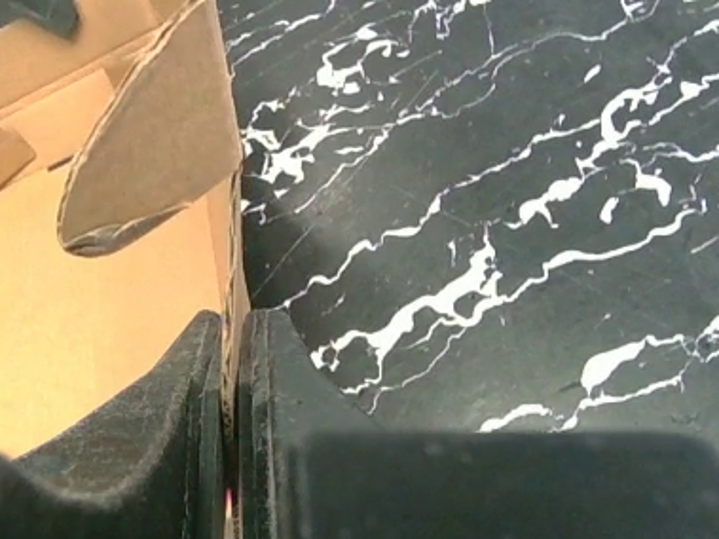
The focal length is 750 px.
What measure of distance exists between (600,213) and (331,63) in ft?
0.480

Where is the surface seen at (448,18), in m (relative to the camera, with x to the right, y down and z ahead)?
(0.043, -0.122, 0.365)

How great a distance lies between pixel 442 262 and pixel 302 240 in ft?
0.200

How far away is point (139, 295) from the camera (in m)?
0.288

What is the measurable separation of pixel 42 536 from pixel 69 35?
320 mm

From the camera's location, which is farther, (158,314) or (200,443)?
(158,314)

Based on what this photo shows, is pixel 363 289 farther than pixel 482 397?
Yes

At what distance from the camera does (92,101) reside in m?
0.324

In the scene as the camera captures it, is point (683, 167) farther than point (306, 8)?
No

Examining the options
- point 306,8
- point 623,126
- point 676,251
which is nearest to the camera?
point 676,251

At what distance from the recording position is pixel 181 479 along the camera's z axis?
0.280ft

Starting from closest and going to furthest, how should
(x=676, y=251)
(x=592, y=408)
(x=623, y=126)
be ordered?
(x=592, y=408) → (x=676, y=251) → (x=623, y=126)

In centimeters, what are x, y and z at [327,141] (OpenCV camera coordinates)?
(-1.5, -5.9, 34.4)

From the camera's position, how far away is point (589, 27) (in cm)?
34.8

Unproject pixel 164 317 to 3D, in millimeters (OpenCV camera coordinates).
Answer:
(-75, 18, 280)

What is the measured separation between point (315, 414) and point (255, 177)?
0.262m

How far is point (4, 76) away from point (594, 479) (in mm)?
351

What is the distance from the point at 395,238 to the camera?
31.7 centimetres

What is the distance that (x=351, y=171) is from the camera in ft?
1.099

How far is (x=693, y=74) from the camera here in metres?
0.328

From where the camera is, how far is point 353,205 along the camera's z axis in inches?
12.87

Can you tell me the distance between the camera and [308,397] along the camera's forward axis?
0.097 meters

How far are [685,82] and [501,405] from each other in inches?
6.36
